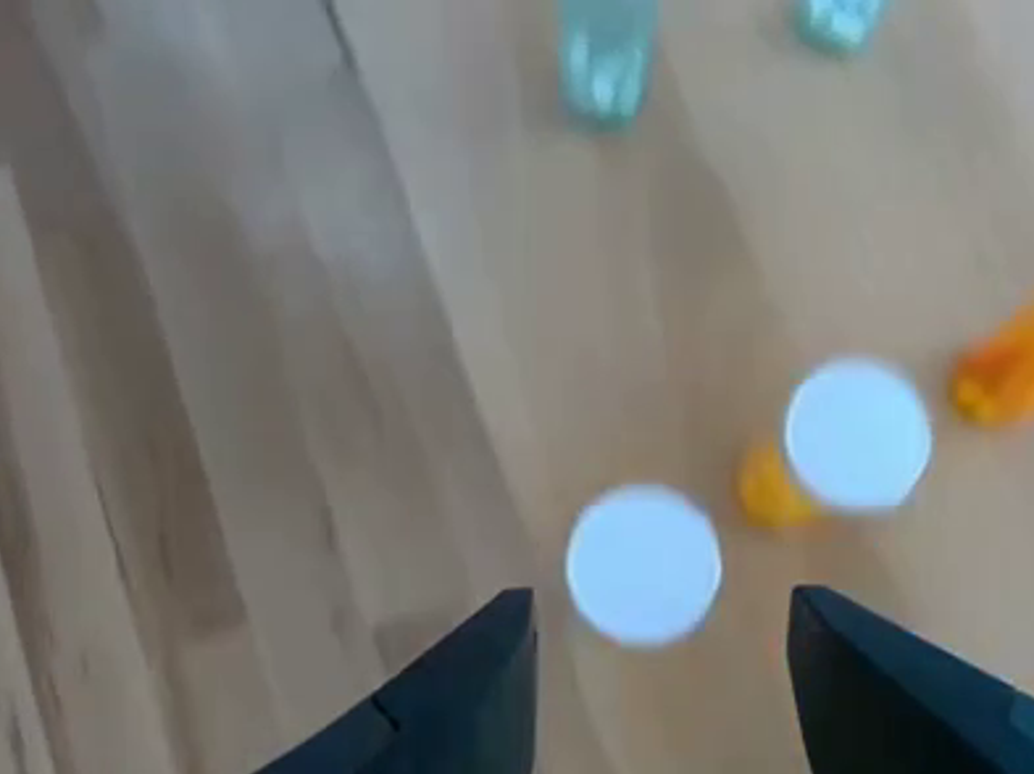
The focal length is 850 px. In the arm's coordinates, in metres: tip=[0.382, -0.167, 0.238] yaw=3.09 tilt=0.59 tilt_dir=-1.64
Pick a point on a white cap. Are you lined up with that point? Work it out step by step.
White cap: at (645, 541)
Spot straight below the gripper: (655, 630)
Gap right in the image ≈ -0.001 m
Gap up in the image ≈ 0.015 m
Image right, in the arm's axes = (cos(yaw), sin(yaw)) = (cos(3.09), sin(3.09)) = (-0.999, 0.052)
Image up, in the arm's axes = (-sin(yaw), cos(yaw)) = (-0.052, -0.999)
Move = gap right * image right + gap up * image up = -0.001 * (-0.999, 0.052) + 0.015 * (-0.052, -0.999) = (0.000, -0.015) m
New position = tip + move = (0.382, -0.167) + (0.000, -0.015) = (0.382, -0.182) m
Length of the move = sqrt(0.000^2 + (-0.015)^2) = 0.015 m
Lined up (within 0.02 m)? 0.015 < 0.02, so yes
